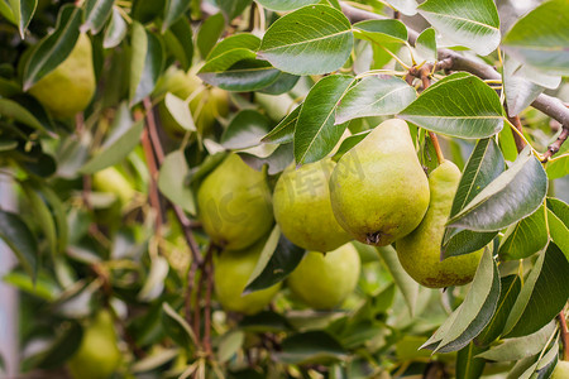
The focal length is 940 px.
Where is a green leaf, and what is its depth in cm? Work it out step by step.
Pixel: (468, 191)
Edges: (457, 254), (489, 138)
Size in the image = √((489 - 457)² + (254 - 138)²) = 120 px
Physical size ≈ 8.1 cm
Distance = focal length × physical size / size in the image = 940 × 8.1 / 120 = 63.5 cm
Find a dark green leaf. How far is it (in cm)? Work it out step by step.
Pixel: (458, 108)
Edges: (401, 111), (501, 109)
Size in the image = √((501 - 401)² + (111 - 109)²) = 100 px
Physical size ≈ 6.8 cm
Distance = focal length × physical size / size in the image = 940 × 6.8 / 100 = 63.9 cm
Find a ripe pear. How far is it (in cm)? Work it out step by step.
Pixel: (379, 186)
Edges: (369, 244), (392, 119)
Size in the image = √((392 - 369)² + (244 - 119)²) = 127 px
Physical size ≈ 8.8 cm
Distance = focal length × physical size / size in the image = 940 × 8.8 / 127 = 65.1 cm
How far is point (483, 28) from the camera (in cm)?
67.0
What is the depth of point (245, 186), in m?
0.866
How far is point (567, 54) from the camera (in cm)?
54.7
